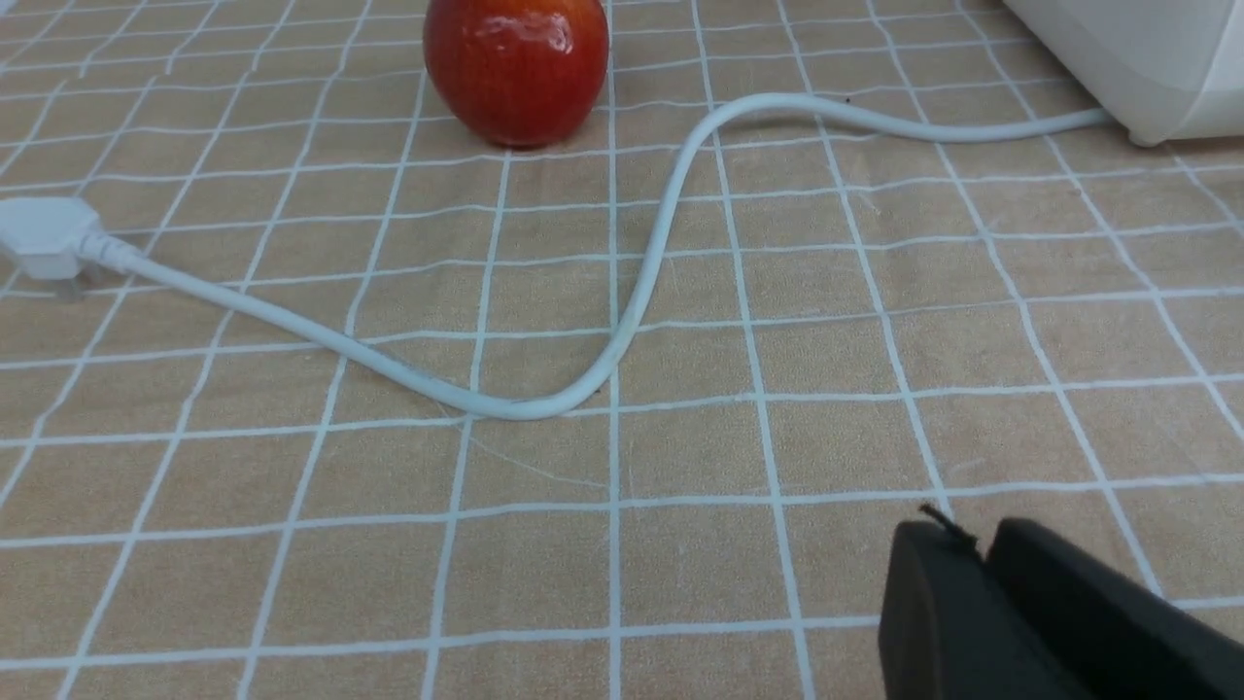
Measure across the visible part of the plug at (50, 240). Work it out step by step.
Actual span: about 3.1 cm
Edge pixels: (50, 197), (50, 280)
Span in the image = 280 - 197 = 83 px
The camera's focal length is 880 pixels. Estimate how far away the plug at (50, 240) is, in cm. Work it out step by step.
Distance = focal length * actual span / span in the image = 880 * 3.1 / 83 = 32.9 cm
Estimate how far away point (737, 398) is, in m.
0.283
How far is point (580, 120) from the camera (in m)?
0.385
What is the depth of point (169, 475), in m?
0.257
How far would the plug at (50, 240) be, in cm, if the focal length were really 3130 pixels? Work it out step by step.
Distance = focal length * actual span / span in the image = 3130 * 3.1 / 83 = 116.9 cm
